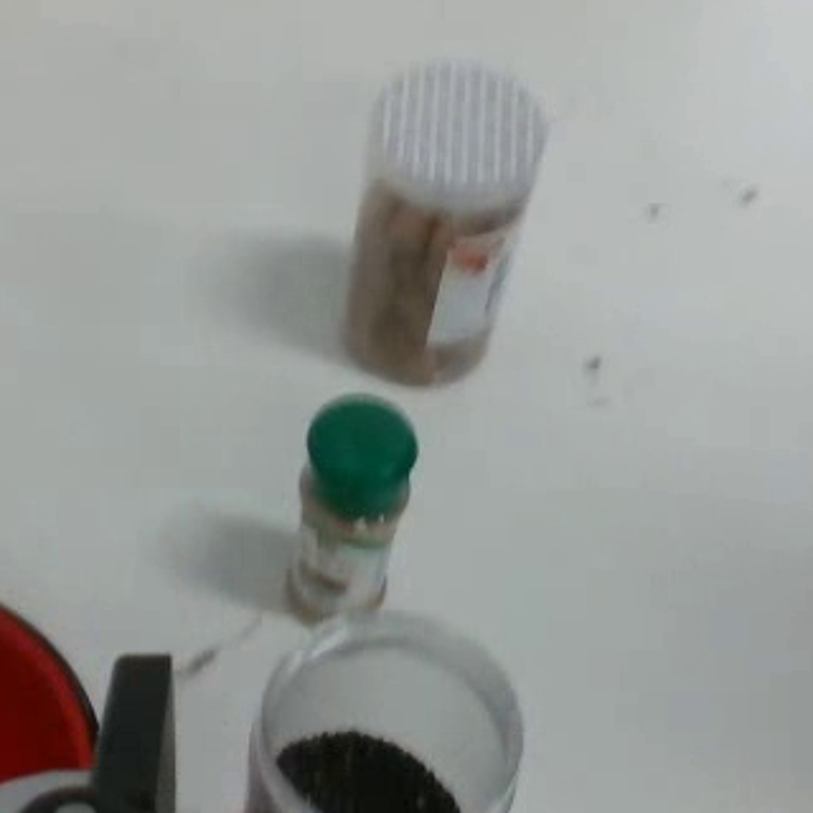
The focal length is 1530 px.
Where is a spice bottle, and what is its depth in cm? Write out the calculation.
Location: (359, 438)
Opposite edges: (302, 502), (400, 517)
Span in the image = √((400 - 302)² + (517 - 502)²) = 99 px
True span ≈ 3.3 cm
Depth = focal length · true span / span in the image = 1530 · 3.3 / 99 = 51.0 cm
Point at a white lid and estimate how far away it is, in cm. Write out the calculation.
Location: (456, 133)
Opposite edges: (372, 135), (544, 135)
Span in the image = 544 - 372 = 172 px
True span ≈ 6.1 cm
Depth = focal length · true span / span in the image = 1530 · 6.1 / 172 = 54.3 cm
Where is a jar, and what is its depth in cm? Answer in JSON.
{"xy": [389, 679], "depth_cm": 37.2}
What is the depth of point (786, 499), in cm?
61.5
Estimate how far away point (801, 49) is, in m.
0.77
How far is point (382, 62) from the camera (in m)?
0.74
